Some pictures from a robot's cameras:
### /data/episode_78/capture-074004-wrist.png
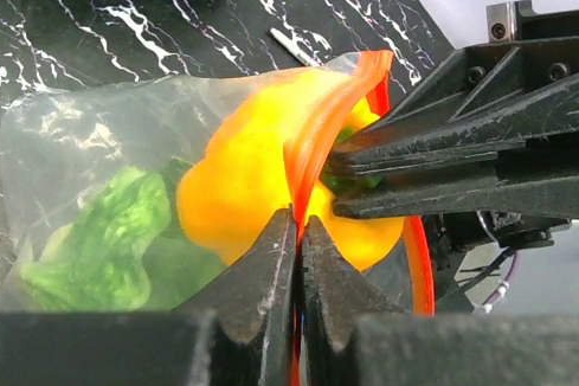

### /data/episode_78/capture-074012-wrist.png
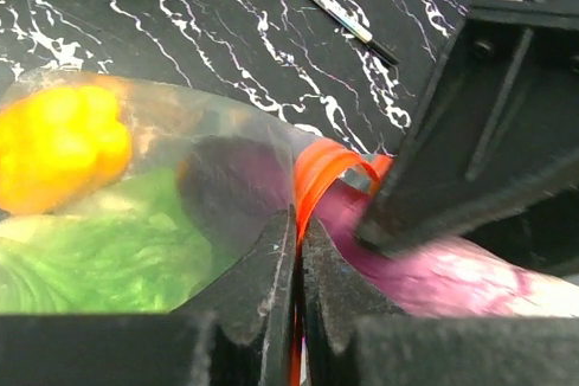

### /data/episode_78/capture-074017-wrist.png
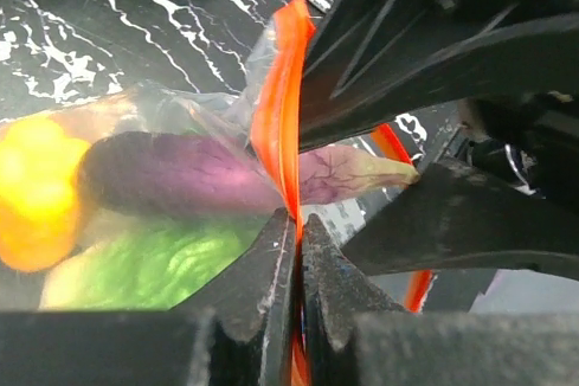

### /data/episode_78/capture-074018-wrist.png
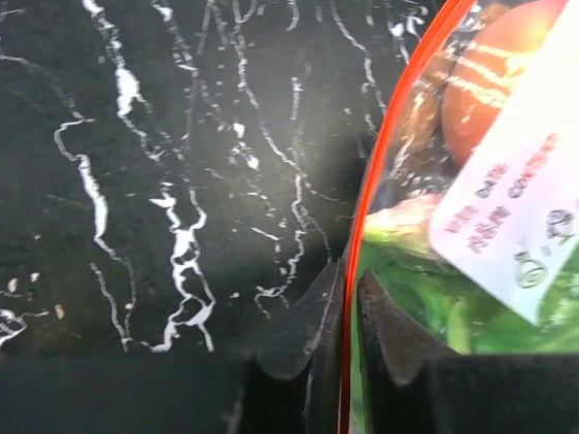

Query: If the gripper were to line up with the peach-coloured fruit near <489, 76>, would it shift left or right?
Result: Right.
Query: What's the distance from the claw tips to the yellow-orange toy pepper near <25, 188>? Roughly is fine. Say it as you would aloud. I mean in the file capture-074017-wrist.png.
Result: Eighteen centimetres.
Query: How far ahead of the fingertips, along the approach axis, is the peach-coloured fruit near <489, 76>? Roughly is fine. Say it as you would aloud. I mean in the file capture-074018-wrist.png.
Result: Five centimetres.
